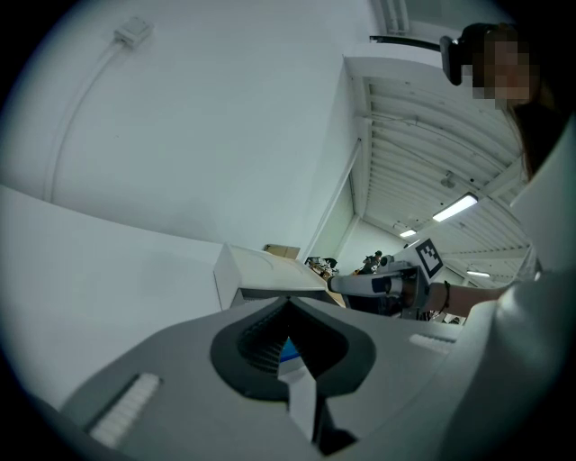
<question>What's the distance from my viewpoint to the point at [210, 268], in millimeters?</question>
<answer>292 mm</answer>
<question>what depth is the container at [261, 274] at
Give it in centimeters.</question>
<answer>24.8 cm</answer>
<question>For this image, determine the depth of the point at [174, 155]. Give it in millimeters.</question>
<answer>335 mm</answer>
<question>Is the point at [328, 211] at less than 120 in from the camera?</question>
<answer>yes</answer>
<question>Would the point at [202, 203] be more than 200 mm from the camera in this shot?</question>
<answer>yes</answer>
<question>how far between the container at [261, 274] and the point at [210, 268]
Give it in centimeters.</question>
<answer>14.2 cm</answer>
